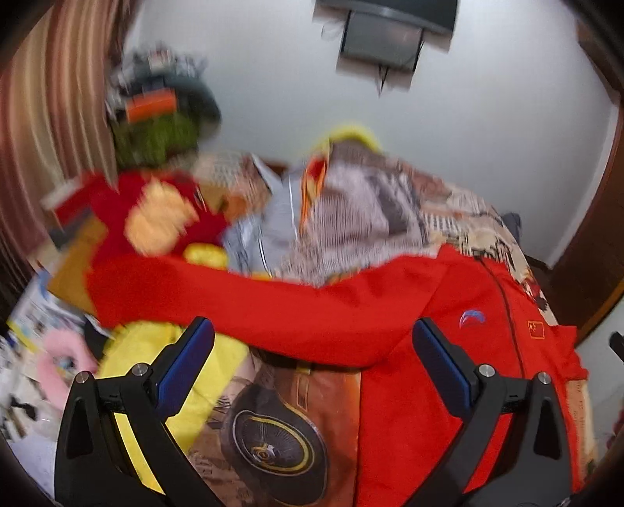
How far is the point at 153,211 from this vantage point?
353 mm

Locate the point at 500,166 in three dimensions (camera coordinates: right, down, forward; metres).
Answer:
(1.231, -0.555, 1.123)

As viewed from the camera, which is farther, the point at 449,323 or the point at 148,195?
the point at 148,195

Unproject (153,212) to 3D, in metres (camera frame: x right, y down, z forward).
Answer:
(-0.282, -0.069, 0.353)

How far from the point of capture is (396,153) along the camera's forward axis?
50.38 inches

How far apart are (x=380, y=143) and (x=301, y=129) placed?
1.546 ft

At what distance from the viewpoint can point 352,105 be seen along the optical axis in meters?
1.15

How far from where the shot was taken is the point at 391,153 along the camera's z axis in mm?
1282

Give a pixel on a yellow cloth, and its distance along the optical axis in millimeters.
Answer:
(212, 375), 211 millimeters

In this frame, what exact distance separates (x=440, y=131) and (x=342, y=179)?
1.08 metres

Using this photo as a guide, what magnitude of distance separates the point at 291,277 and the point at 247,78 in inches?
52.19

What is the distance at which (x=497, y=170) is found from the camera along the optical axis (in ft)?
3.77

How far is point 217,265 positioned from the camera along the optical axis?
0.39 meters

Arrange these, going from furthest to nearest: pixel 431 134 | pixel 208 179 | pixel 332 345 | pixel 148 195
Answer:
pixel 431 134 > pixel 208 179 > pixel 148 195 > pixel 332 345

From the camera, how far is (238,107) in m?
1.24

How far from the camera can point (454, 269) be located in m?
0.42

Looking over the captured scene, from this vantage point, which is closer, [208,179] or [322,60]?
[208,179]

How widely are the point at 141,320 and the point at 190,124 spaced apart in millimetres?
1387
